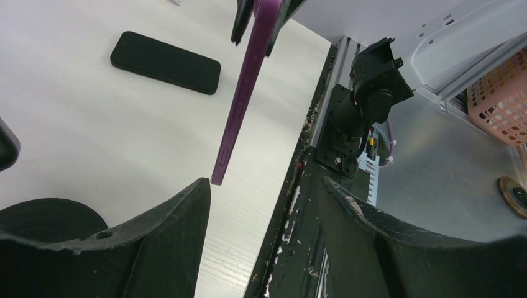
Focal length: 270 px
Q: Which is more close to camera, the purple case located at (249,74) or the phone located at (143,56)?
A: purple case
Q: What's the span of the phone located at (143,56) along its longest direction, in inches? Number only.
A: 5.8
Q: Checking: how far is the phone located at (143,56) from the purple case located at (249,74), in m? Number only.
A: 0.329
